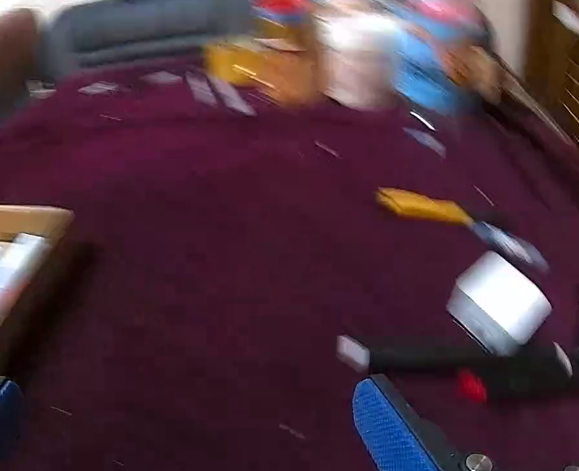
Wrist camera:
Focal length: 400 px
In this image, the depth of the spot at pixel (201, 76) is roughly 0.594 metres.
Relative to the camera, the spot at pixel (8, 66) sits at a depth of 1.274 metres.
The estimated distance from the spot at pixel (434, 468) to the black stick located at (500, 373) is 0.151 metres.
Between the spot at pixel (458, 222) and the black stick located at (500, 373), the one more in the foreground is the black stick located at (500, 373).
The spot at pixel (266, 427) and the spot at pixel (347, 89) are 0.404 metres apart.
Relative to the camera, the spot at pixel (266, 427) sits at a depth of 0.185 metres.
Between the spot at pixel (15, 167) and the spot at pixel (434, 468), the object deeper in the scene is the spot at pixel (15, 167).
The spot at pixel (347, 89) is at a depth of 0.470 metres.
